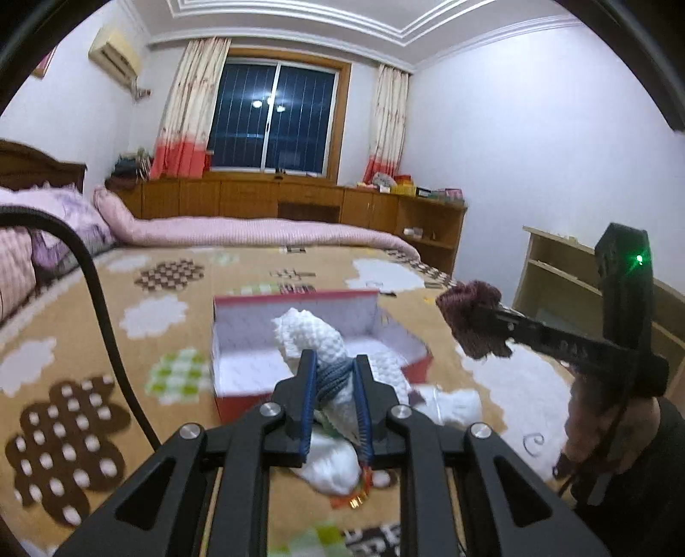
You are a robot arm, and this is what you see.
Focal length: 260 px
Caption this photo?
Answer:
Handheld grippers at work in a bedroom
Can you estimate how far the point at pixel (x=314, y=338) is from the point at pixel (x=240, y=403)?
Answer:
I get 16.9 centimeters.
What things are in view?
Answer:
A bed with a patterned cover, an open box, white knitted items, pillows, curtains, a window, wooden cabinets, an air conditioner, shelves and two grippers, one held by a hand.
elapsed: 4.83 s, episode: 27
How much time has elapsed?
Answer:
4.83 s have elapsed.
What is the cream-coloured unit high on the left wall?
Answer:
An air conditioner
Quick one: depth of the point at pixel (x=314, y=338)?
Answer:
Somewhere near 12.8 centimeters.
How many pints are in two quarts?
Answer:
Four pints
What's the z-distance of the point at pixel (x=240, y=403) from the camera?
Answer:
Close to 24.2 centimeters.
